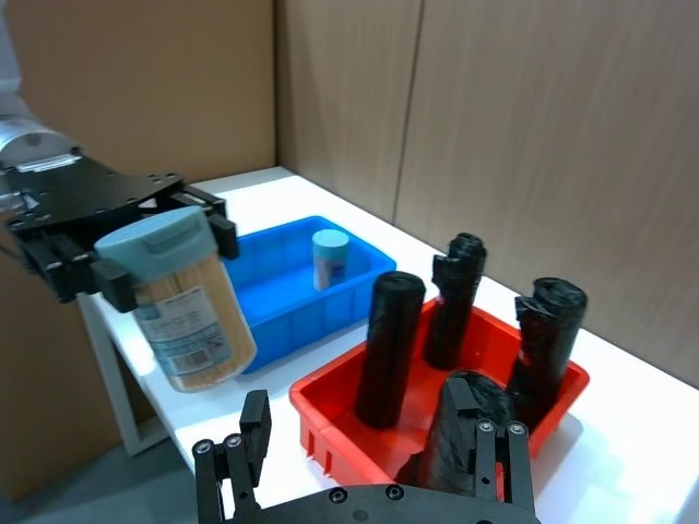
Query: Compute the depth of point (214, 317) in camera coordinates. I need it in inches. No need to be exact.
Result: 8 in
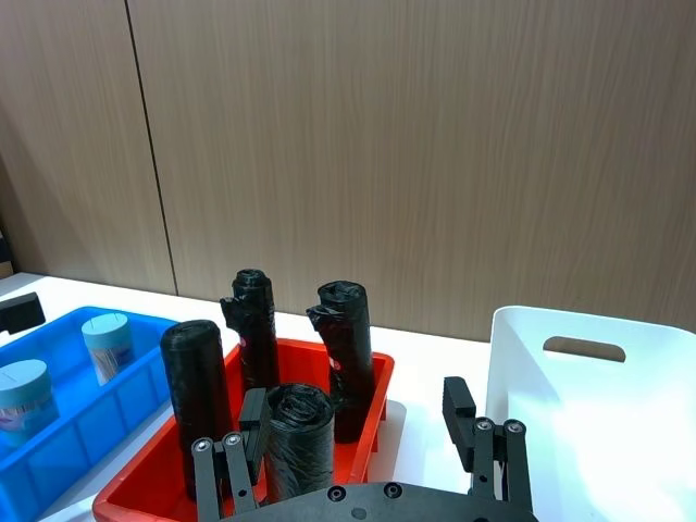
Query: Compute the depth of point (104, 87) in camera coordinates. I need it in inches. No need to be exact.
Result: 25 in
